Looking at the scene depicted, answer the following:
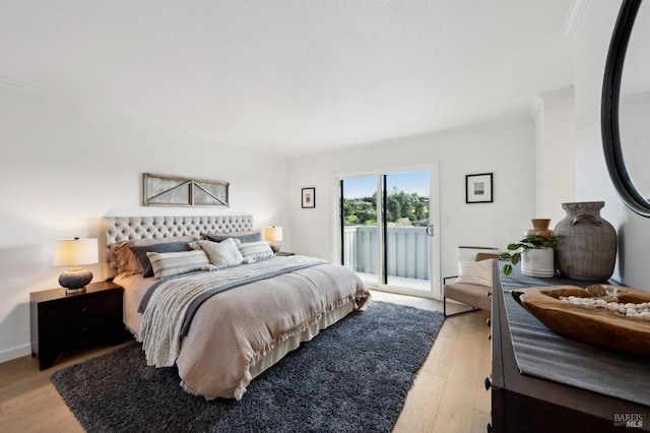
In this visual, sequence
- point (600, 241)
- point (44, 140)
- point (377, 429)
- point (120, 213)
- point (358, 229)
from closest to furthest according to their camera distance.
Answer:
point (600, 241)
point (377, 429)
point (44, 140)
point (120, 213)
point (358, 229)

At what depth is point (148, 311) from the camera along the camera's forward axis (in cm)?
228

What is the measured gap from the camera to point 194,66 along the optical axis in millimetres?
2137

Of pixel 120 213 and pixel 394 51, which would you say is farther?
pixel 120 213

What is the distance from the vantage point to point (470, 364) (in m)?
2.27

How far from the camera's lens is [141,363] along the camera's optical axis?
2322 mm

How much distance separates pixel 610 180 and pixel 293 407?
208 cm

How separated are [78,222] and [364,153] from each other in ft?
12.7

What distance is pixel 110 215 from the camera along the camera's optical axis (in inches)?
120

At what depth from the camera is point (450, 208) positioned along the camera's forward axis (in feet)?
12.6

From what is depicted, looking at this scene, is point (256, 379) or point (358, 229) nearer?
point (256, 379)

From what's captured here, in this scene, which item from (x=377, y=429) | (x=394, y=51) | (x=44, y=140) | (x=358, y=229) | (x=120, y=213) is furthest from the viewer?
(x=358, y=229)

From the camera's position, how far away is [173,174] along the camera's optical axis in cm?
361

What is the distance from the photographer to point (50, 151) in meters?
2.64

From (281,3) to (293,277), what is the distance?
2.12 meters

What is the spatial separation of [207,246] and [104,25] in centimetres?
221

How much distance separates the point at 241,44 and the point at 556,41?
2179 millimetres

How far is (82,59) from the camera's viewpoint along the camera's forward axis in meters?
2.03

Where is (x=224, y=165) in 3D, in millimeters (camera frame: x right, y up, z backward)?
(-1582, 811, -4266)

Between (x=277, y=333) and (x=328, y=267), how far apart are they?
1.11m

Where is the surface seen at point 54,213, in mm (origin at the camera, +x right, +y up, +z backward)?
(-2669, 25, -2660)

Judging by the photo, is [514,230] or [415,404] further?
[514,230]

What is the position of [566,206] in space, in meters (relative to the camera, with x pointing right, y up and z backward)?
(1.03, 0.04, -1.15)
